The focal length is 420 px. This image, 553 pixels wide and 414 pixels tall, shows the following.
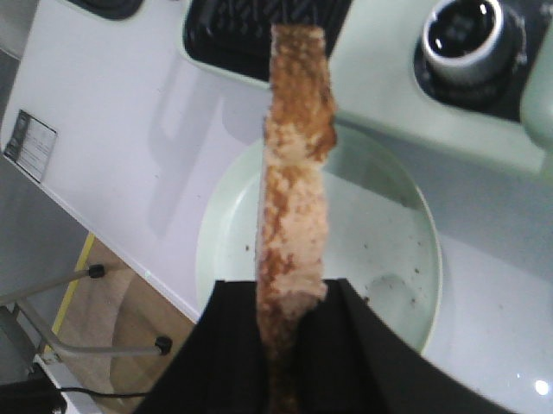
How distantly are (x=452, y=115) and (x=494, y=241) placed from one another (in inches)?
3.16

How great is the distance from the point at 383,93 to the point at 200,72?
22.6cm

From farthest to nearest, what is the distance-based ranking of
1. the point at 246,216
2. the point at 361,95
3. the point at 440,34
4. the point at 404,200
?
the point at 246,216
the point at 404,200
the point at 361,95
the point at 440,34

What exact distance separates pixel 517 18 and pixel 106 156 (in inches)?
15.94

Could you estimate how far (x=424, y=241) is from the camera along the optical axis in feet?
0.806

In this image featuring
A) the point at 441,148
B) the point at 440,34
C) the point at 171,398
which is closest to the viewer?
the point at 171,398

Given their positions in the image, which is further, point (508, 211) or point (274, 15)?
point (274, 15)

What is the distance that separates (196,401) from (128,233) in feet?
1.242

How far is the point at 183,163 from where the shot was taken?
15.42 inches

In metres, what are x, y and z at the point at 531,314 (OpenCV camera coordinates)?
(0.130, 0.059, 0.216)

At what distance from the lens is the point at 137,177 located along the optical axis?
1.408ft

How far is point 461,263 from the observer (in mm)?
238

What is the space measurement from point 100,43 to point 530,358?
0.513m

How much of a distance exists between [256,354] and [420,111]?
159mm

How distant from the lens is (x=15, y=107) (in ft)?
2.015

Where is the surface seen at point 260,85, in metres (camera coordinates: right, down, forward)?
(-0.008, -0.069, 0.264)

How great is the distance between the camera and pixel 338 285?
4.08 inches

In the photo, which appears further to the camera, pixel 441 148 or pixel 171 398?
pixel 441 148

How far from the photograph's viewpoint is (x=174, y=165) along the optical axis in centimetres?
39.9

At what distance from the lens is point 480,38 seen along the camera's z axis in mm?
173

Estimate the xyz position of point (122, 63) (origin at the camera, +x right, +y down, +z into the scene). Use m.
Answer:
(-0.167, -0.148, 0.473)

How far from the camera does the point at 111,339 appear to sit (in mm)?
1609
